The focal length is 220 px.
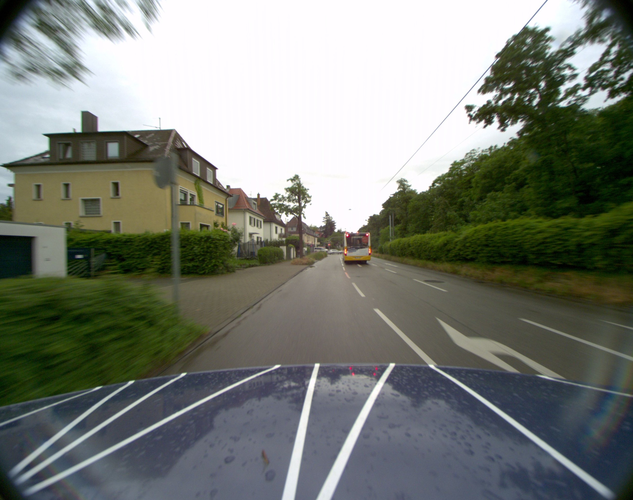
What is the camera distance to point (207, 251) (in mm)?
12231

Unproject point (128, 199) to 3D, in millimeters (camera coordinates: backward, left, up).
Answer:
(-16630, 14178, 3933)

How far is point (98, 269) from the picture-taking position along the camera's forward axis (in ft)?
40.2

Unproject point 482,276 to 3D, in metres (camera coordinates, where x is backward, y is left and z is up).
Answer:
(-10.51, -7.77, -1.16)

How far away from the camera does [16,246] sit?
29.2 feet

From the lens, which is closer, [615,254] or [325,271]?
[615,254]

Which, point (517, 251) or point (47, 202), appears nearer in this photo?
point (517, 251)

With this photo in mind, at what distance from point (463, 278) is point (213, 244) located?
13.2m

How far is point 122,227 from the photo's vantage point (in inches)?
657

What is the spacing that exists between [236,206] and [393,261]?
22.4 meters

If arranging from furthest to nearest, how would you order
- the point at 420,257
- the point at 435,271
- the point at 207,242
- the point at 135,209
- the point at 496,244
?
the point at 420,257 → the point at 135,209 → the point at 435,271 → the point at 207,242 → the point at 496,244

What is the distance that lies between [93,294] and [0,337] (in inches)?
56.2

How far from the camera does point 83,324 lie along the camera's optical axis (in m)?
2.59

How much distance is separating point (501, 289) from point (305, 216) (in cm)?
1592

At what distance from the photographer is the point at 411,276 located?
11.8 meters

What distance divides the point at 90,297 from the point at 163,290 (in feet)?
20.6

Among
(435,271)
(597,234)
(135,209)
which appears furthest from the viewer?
(135,209)

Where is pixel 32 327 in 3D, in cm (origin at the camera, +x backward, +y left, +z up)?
(-234, 300, -79)

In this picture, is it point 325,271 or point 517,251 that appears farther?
point 325,271

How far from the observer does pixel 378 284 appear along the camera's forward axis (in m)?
9.68

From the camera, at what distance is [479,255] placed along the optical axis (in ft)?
36.8

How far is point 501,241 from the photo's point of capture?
9.24 meters

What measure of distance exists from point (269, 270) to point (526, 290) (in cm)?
1386
